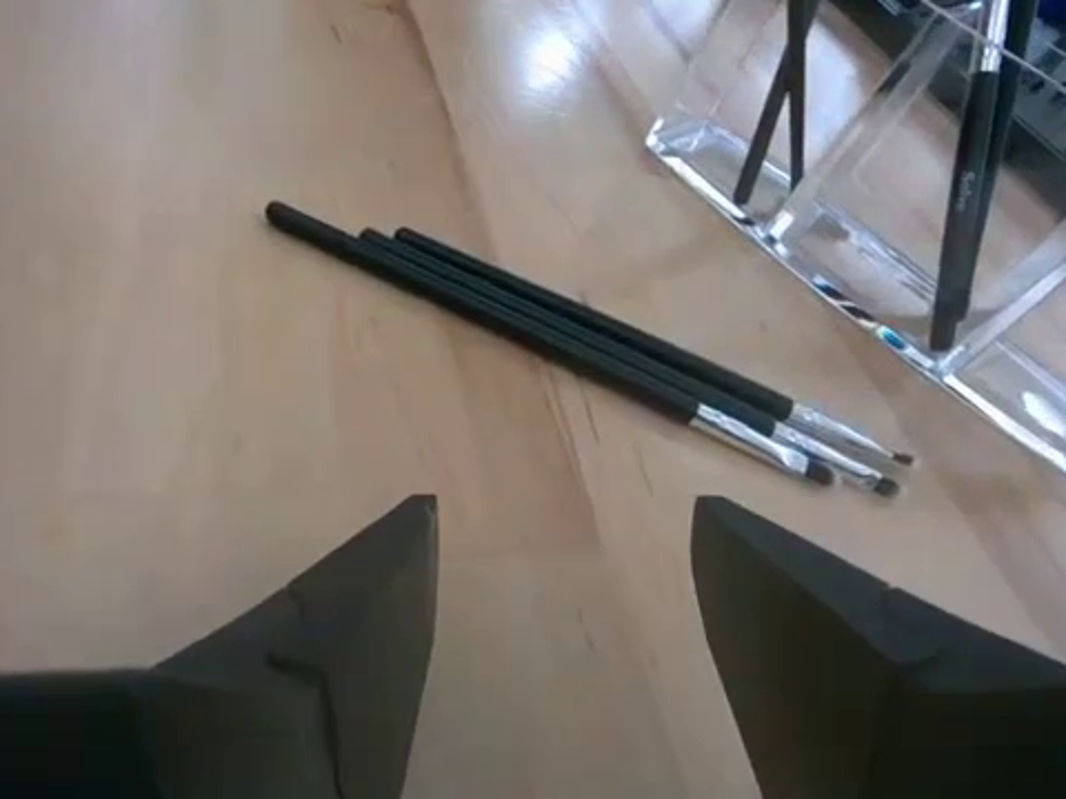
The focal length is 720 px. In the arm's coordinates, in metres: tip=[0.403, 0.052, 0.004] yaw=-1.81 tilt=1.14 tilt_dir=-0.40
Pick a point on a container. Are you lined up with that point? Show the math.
Container: at (858, 260)
Going straight down, the gripper lands at: (526, 588)
Offset right in the image ≈ 0.131 m
Offset up in the image ≈ 0.155 m
Image right, in the arm's axes = (cos(yaw), sin(yaw)) = (cos(-1.81), sin(-1.81)) = (-0.237, -0.972)
Image up, in the arm's axes = (-sin(yaw), cos(yaw)) = (0.972, -0.237)
Move = offset right × image right + offset up × image up = 0.131 × (-0.237, -0.972) + 0.155 × (0.972, -0.237) = (0.120, -0.164) m
Target = tip + move = (0.403, 0.052) + (0.120, -0.164) = (0.523, -0.112) m
Distance to move = √(0.120² + (-0.164)²) = 0.203 m
Lined up (within 0.02 m)? 0.203 ≥ 0.02, so no
